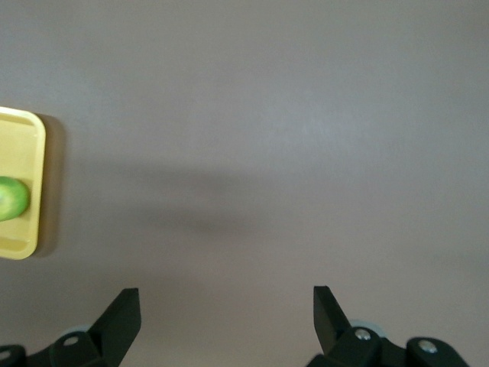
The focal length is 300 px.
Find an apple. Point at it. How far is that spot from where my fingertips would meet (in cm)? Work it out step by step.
Where the fingertips would meet: at (226, 292), depth ≈ 16.4 cm
Apple: at (13, 197), depth ≈ 48.7 cm
Ahead = object depth − fingertip depth = 48.7 − 16.4 = 32.3 cm
Right of the fingertips ≈ -37.6 cm
Down from the fingertips ≈ -3.8 cm
Distance = √(ahead² + right² + down²) = √(32.3² + (-37.6)² + (-3.8)²) = 49.7 cm
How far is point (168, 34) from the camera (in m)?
0.491
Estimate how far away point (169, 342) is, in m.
0.563
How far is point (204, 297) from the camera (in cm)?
54.8
